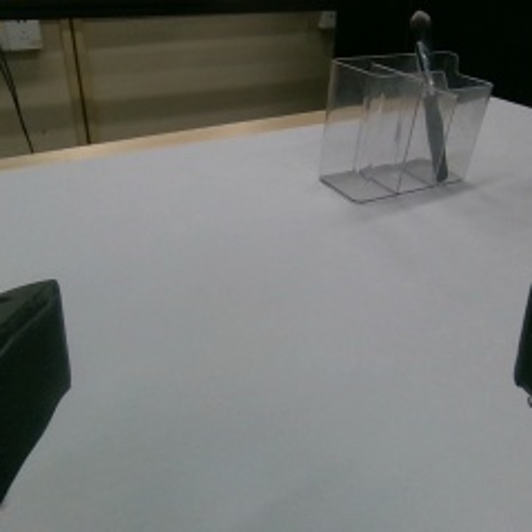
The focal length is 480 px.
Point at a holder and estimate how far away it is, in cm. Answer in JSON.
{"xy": [402, 118], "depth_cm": 36.0}
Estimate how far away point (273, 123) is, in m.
0.63
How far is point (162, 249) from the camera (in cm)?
32.4
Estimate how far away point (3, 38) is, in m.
1.25
